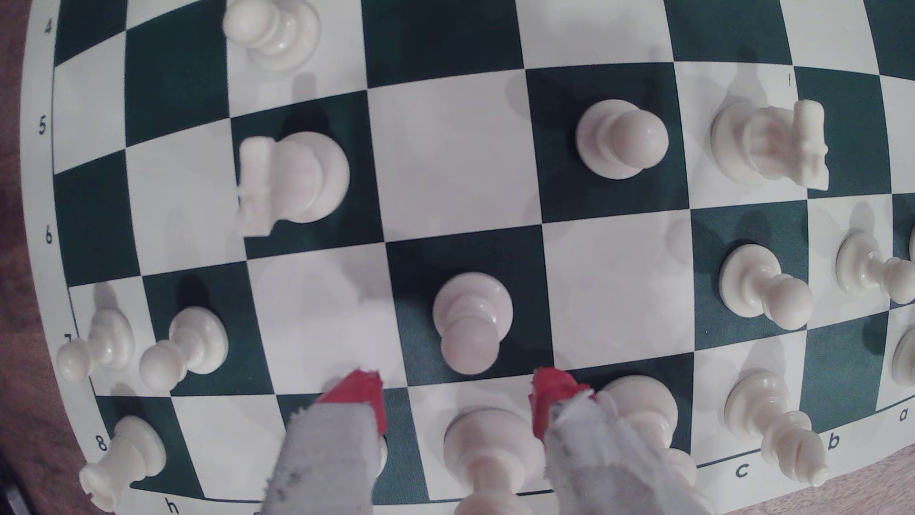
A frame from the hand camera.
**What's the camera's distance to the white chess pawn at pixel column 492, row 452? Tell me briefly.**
Close to 13.5 cm.

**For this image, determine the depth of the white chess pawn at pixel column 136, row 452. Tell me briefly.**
Approximately 14.0 cm.

